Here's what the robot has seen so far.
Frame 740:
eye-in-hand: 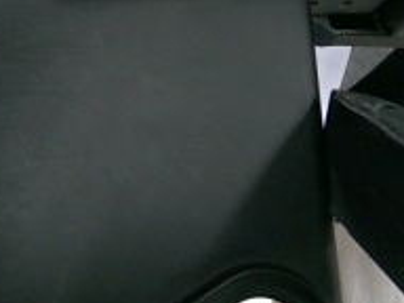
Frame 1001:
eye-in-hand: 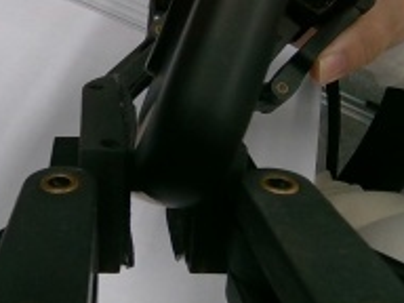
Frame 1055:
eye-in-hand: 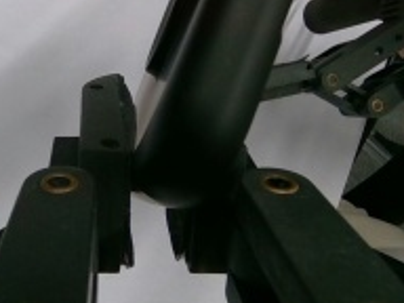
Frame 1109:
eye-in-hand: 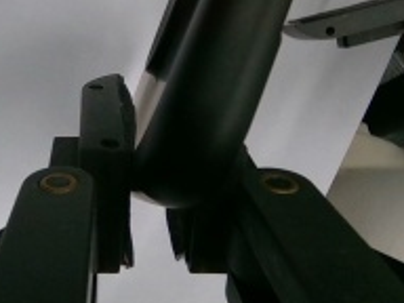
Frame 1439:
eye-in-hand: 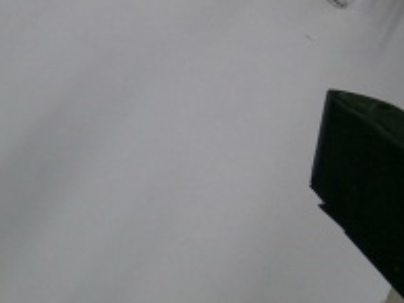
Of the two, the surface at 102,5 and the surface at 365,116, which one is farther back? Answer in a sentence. The surface at 102,5 is farther.
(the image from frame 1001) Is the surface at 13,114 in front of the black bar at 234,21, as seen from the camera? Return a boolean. false
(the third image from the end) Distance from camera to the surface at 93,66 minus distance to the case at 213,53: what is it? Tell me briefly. 0.197 m more distance.
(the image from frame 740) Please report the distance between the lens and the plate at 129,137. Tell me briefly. 0.085 m from the camera.
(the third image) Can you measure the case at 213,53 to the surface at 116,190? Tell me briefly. Straight line: 0.031 m.
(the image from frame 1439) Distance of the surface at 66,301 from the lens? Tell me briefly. Somewhere near 0.217 m.
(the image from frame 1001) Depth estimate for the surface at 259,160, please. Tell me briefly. Around 0.326 m.
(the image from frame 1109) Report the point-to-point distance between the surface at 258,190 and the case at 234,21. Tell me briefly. Around 0.028 m.
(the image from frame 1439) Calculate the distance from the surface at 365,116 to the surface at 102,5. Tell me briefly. About 0.213 m apart.
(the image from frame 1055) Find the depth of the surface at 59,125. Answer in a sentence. The camera is 0.244 m from the surface at 59,125.
